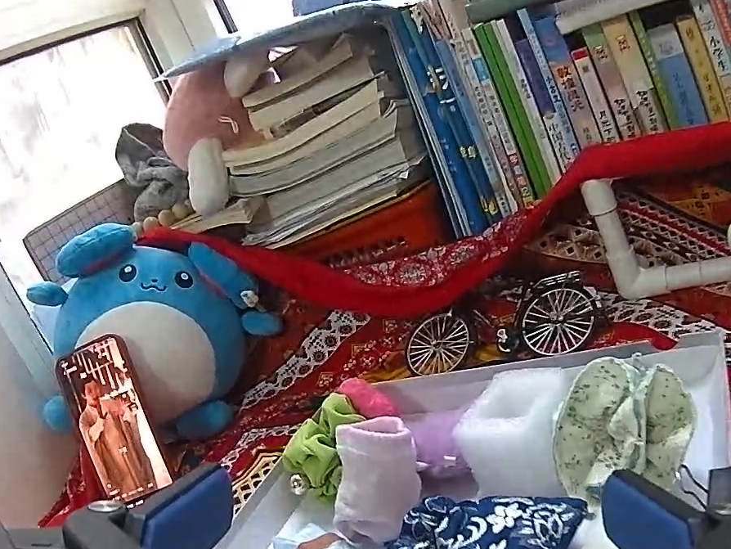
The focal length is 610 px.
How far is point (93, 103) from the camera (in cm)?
69.4
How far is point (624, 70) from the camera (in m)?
0.462
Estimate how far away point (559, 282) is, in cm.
50.2
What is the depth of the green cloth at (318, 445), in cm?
41.8
